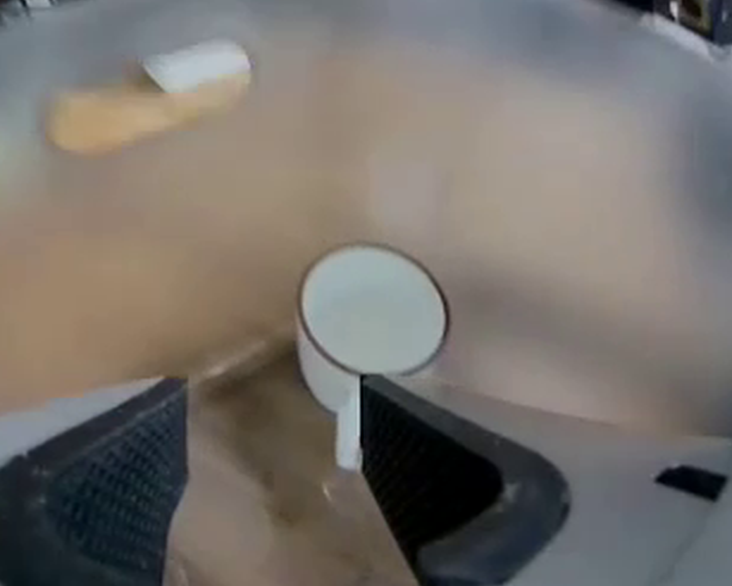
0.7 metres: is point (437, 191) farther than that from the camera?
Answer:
No.
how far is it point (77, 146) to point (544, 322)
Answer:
0.595 metres.
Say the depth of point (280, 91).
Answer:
0.490 metres.
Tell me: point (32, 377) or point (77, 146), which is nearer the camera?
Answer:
Point (32, 377).
